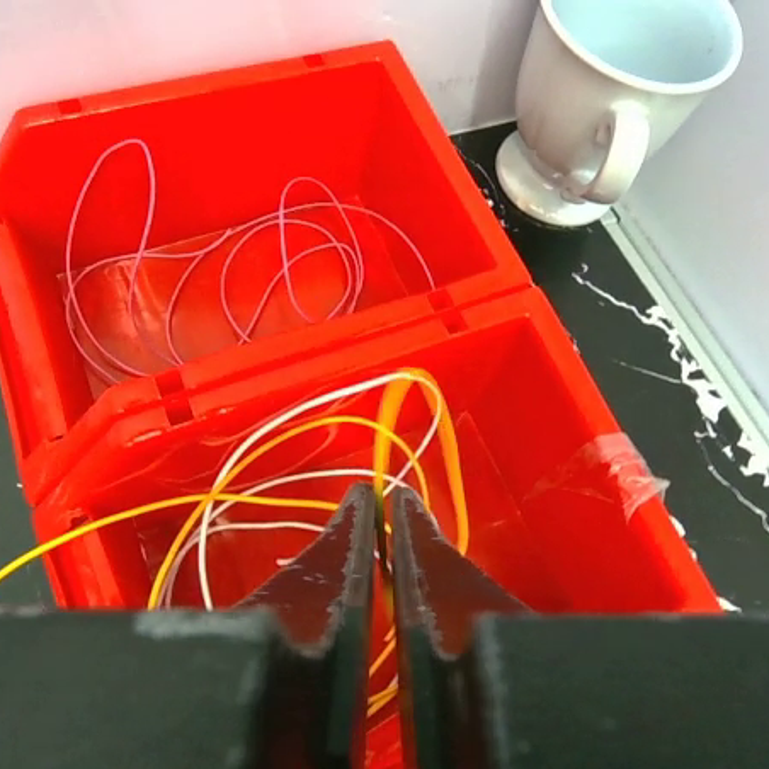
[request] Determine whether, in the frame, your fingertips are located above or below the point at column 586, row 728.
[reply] above
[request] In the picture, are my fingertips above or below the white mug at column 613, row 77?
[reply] below
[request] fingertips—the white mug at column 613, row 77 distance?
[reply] 19.5 cm
